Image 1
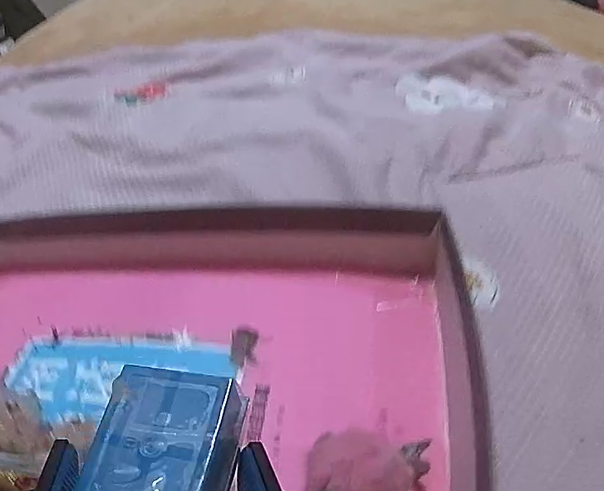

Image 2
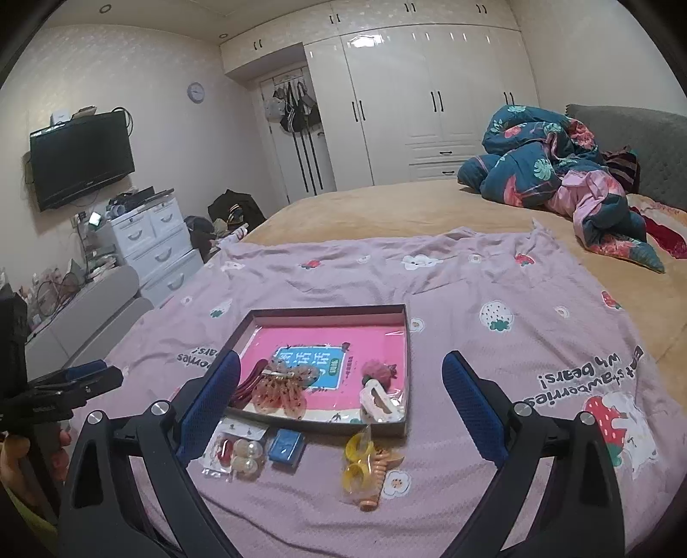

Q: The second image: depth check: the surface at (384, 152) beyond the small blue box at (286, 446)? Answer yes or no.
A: yes
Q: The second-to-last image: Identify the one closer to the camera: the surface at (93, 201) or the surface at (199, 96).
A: the surface at (93, 201)
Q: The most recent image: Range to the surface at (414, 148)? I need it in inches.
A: 91.9 inches
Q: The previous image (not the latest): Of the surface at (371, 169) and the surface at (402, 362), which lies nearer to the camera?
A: the surface at (402, 362)
